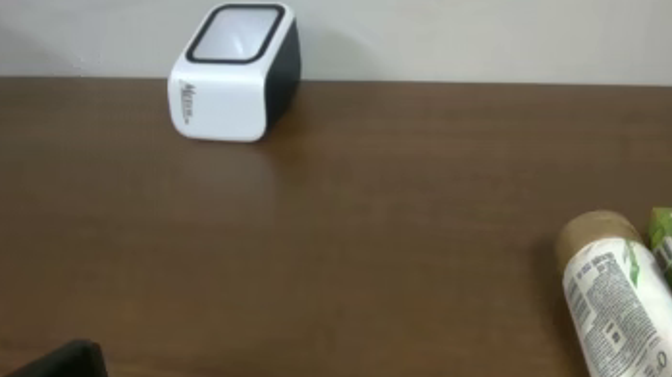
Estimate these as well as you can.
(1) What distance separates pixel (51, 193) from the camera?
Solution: 51.7 cm
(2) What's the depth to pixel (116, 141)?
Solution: 58.3 cm
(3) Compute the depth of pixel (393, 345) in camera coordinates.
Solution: 33.7 cm
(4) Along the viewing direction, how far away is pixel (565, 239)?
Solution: 33.3 cm
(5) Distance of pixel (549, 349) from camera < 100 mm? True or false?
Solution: false
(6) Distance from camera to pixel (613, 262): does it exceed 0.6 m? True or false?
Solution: false
